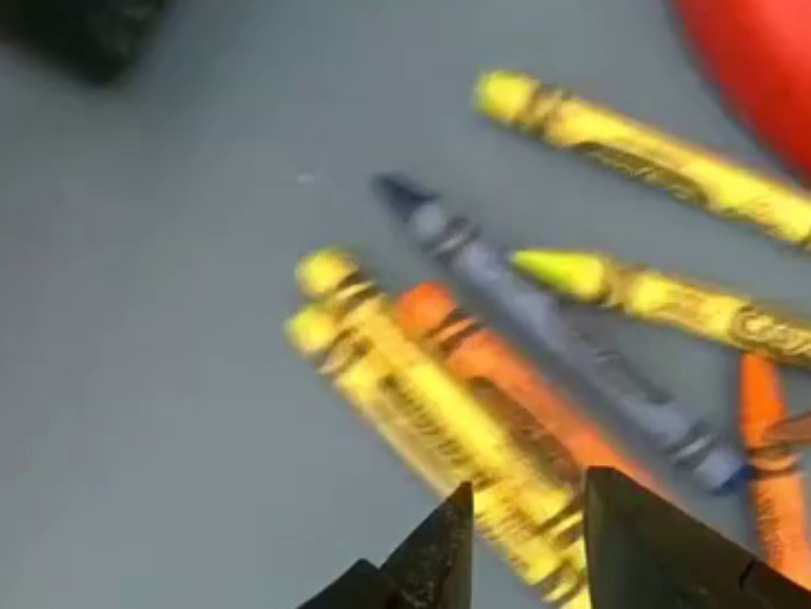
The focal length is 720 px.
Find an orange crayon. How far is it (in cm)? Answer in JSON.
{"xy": [558, 437], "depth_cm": 13.8}
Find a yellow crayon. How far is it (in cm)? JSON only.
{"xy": [530, 524], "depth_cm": 13.6}
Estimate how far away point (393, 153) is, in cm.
14.6
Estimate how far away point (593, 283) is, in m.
0.137
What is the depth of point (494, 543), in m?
0.141
